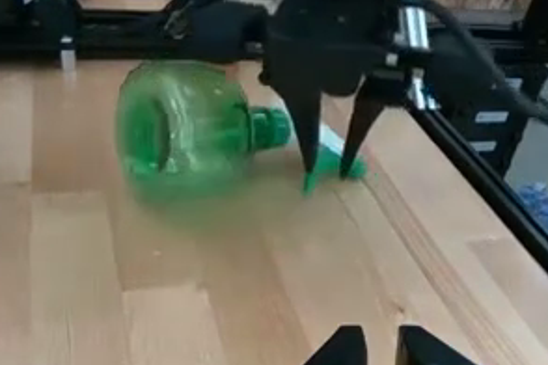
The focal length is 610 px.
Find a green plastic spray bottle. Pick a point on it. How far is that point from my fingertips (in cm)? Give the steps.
Where the fingertips would meet: pixel (376, 352), depth ≈ 11.0 cm
Green plastic spray bottle: pixel (185, 125), depth ≈ 37.3 cm
Forward = object depth - fingertip depth = 37.3 - 11.0 = 26.3 cm
Right of the fingertips ≈ -9.3 cm
Down from the fingertips ≈ -9.4 cm
Distance = √(forward² + right² + down²) = √(26.3² + (-9.3)² + (-9.4)²) = 29.4 cm
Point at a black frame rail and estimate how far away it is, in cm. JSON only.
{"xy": [534, 233], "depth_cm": 45.4}
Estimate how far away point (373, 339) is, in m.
0.35
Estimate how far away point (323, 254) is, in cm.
40.1
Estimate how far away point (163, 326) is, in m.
0.33
